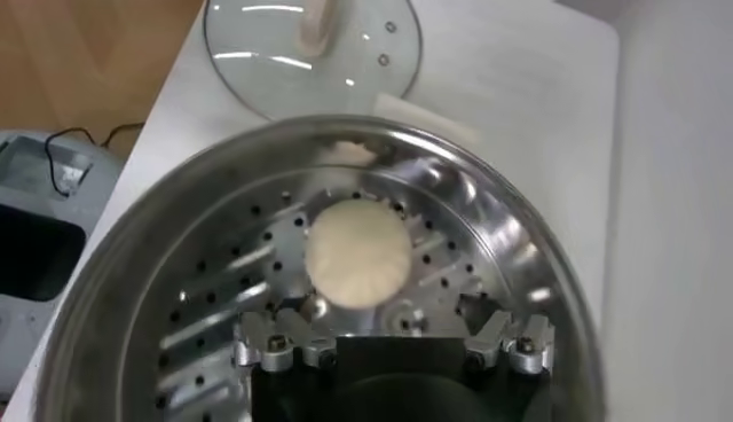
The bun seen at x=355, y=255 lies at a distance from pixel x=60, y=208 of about 35.5 in.
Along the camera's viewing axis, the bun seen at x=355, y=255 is 9.6 in out.
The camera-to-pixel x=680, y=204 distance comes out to 17.1 in.
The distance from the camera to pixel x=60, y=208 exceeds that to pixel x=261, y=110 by 14.8 in.
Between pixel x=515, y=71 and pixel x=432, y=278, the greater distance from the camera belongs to pixel x=515, y=71.
